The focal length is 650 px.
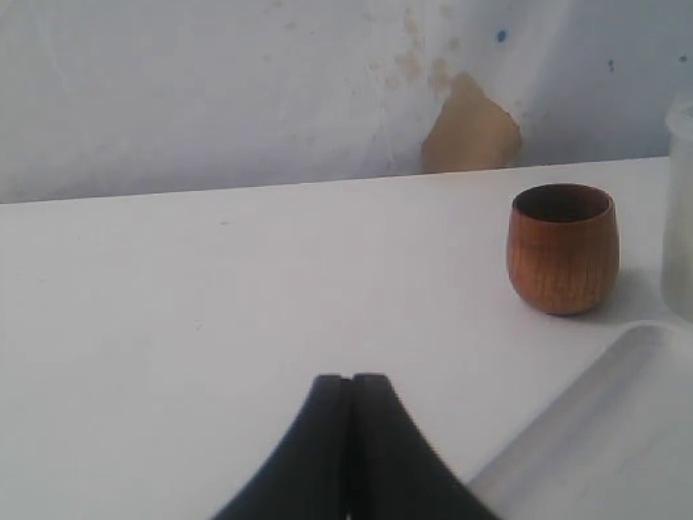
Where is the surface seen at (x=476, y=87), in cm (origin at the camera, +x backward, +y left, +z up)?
(-70.2, -14.2, 18.8)

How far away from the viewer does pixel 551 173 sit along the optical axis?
69.2 cm

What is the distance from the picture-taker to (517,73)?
2.274ft

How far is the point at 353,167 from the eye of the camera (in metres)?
0.75

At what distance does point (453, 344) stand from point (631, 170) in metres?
0.35

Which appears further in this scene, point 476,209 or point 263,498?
point 476,209

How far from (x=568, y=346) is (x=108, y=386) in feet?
1.02

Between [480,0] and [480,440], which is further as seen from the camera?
[480,0]

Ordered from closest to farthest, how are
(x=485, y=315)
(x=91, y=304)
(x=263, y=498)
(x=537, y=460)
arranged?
(x=263, y=498) → (x=537, y=460) → (x=485, y=315) → (x=91, y=304)

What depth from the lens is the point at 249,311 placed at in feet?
1.67

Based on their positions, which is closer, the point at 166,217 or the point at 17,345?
the point at 17,345

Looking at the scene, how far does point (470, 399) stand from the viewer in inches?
15.54

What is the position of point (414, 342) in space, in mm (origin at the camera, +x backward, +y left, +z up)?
(-451, -47, -57)

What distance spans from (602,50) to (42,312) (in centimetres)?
59.8

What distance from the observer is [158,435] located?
1.306 ft

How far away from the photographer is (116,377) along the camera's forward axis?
1.492 feet

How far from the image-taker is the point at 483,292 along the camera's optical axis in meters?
0.50

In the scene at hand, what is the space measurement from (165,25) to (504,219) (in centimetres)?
40.2

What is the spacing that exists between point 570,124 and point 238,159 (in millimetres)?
376

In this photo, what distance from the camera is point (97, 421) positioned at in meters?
0.41

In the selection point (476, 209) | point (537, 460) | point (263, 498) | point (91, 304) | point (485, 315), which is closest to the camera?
point (263, 498)

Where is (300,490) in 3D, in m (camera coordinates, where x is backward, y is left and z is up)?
(-0.079, 0.006, -0.027)

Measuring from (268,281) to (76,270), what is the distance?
197mm
